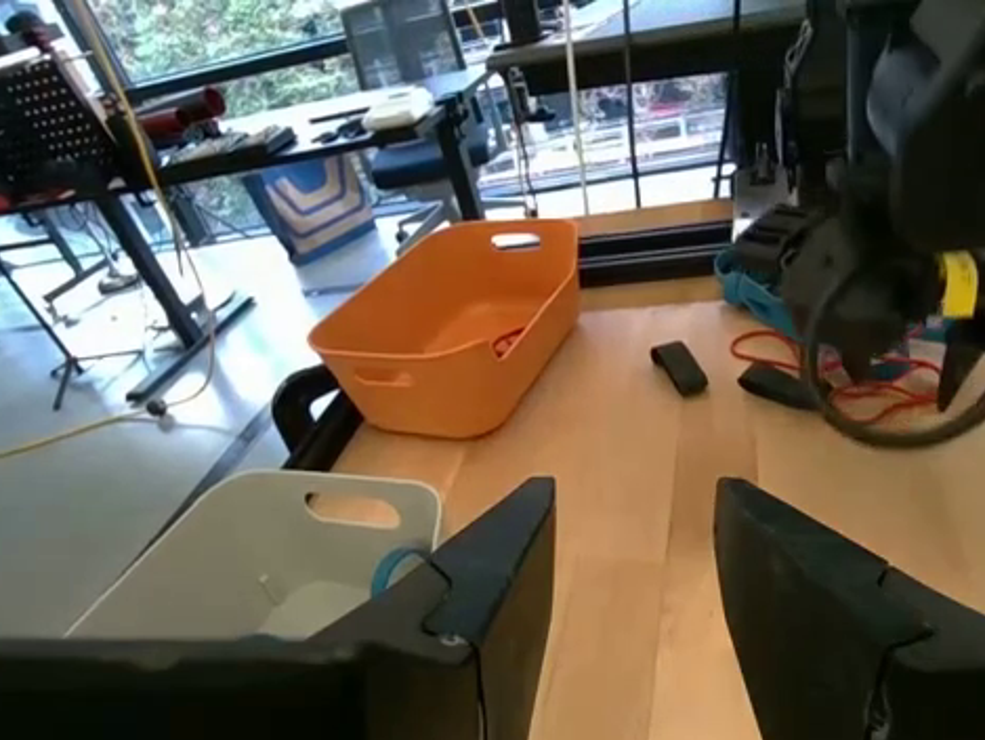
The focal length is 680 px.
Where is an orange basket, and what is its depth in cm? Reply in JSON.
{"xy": [454, 324], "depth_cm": 59.5}
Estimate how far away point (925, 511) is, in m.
0.33
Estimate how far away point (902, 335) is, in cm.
27.6
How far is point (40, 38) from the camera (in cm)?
172.2
